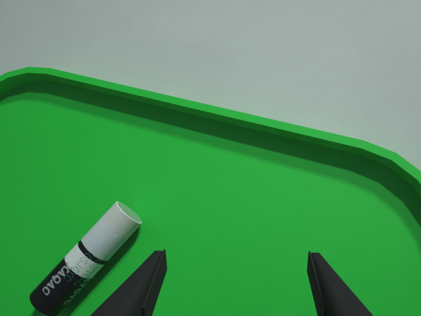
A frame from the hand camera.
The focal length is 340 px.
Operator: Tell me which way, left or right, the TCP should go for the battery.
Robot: left
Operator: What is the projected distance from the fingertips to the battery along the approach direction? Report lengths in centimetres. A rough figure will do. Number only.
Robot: 2
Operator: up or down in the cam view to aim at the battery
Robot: down
